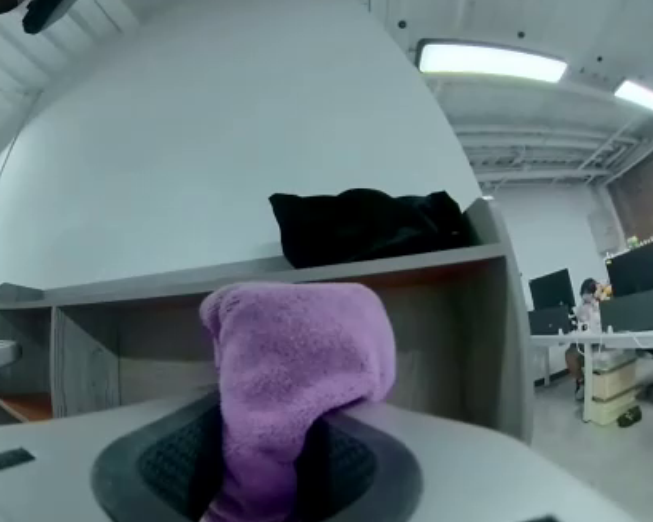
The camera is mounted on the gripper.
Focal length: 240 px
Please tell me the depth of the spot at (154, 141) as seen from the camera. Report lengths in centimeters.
42.5
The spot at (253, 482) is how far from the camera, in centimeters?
6.8
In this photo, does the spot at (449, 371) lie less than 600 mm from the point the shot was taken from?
Yes
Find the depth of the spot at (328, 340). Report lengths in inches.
3.3
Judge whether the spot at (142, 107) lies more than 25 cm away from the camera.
Yes
